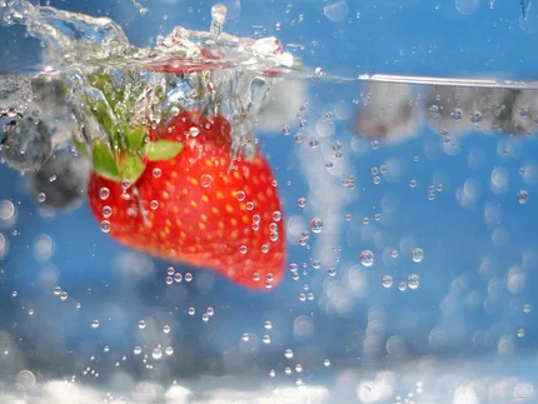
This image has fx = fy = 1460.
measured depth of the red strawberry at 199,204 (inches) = 11.0
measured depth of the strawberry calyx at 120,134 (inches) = 11.0
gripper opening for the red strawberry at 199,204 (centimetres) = 3.9
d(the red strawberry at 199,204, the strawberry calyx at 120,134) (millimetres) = 20
